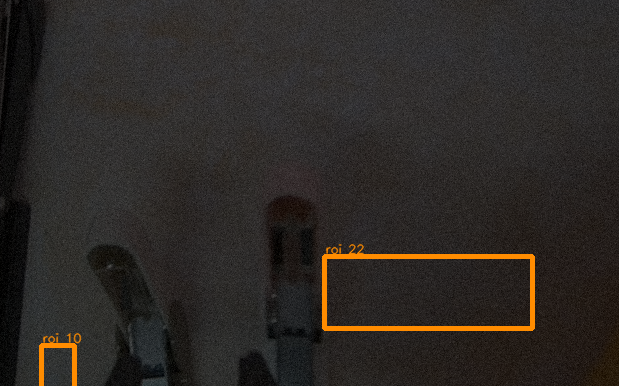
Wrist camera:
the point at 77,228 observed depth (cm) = 22.8
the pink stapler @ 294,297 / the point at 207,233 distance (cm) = 5.5
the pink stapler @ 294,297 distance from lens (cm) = 20.4
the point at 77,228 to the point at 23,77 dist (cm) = 9.2
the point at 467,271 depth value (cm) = 23.2
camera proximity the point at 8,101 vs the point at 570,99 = point at 8,101
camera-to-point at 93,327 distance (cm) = 21.7
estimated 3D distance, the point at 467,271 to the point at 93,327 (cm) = 17.5
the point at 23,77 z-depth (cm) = 23.0
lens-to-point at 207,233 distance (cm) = 23.0
